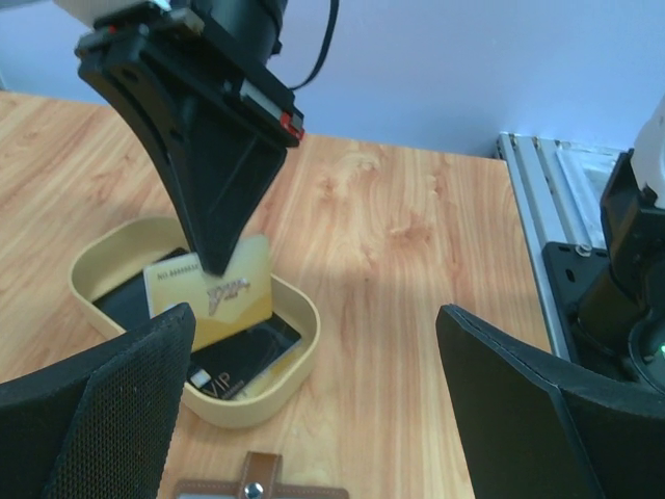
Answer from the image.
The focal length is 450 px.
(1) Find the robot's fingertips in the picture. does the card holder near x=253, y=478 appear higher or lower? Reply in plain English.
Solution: In the picture, the card holder near x=253, y=478 appears lower than the robot's fingertips.
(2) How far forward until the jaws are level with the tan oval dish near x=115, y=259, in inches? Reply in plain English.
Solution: The gripper's remaining advance to be level with the tan oval dish near x=115, y=259 is 5.8 inches.
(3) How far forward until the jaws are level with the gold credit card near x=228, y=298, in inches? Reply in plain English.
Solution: The gripper's remaining advance to be level with the gold credit card near x=228, y=298 is 2.7 inches.
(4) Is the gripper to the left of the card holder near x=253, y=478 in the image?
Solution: No.
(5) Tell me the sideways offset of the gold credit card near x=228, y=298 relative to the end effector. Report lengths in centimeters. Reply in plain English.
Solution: Taken left-right from the claw, the gold credit card near x=228, y=298 is located 5.3 centimeters left.
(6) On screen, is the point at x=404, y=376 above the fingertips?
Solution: No.
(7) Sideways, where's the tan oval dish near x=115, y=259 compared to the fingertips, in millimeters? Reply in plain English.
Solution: Centering the tool tip on the tan oval dish near x=115, y=259 calls for a sideways translation of 167 millimeters left.
